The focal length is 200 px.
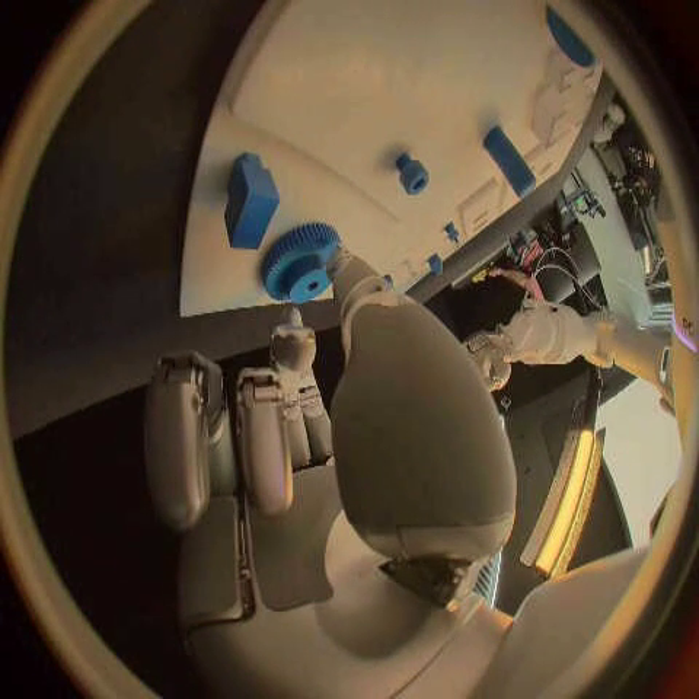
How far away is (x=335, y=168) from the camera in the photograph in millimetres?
77

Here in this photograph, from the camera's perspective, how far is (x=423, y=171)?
79mm

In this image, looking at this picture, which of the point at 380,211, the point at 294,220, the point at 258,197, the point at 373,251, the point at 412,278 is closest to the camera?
the point at 258,197

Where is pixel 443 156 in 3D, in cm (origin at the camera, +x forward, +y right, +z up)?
(9.0, 6.2, 9.6)

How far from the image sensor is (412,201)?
5.03 inches

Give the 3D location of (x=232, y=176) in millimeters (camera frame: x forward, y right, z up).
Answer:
(61, -45, 56)

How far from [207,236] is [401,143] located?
10.2 cm

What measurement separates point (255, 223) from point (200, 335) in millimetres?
142

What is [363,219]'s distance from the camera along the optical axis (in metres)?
0.12

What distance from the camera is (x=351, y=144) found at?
68mm

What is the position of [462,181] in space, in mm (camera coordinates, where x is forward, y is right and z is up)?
(126, 102, 115)

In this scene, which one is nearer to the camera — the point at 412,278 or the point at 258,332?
the point at 258,332

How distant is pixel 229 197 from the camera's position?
6.2 centimetres

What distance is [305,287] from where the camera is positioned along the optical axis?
0.431 ft

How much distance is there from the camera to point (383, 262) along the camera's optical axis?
0.22 metres

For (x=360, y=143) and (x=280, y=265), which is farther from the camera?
(x=280, y=265)

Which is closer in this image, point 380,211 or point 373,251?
point 380,211

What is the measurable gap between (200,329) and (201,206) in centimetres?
11.6

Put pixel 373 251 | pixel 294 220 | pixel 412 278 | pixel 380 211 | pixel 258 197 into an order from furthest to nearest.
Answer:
pixel 412 278 > pixel 373 251 > pixel 380 211 > pixel 294 220 > pixel 258 197

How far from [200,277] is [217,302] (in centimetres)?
3.0

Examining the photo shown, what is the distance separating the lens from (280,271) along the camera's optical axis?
0.385ft

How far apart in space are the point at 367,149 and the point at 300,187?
3.5cm
